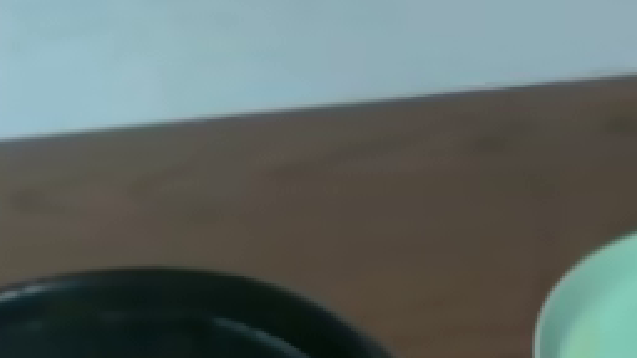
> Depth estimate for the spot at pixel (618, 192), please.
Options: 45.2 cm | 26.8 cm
45.2 cm
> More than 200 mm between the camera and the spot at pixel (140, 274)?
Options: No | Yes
Yes
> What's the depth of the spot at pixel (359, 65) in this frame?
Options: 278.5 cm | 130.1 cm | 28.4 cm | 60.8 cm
60.8 cm
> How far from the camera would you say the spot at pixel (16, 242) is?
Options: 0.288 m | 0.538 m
0.538 m
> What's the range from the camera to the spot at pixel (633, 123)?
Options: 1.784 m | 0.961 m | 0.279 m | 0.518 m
0.518 m
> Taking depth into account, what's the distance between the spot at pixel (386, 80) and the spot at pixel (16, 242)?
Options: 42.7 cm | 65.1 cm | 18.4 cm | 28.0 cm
28.0 cm
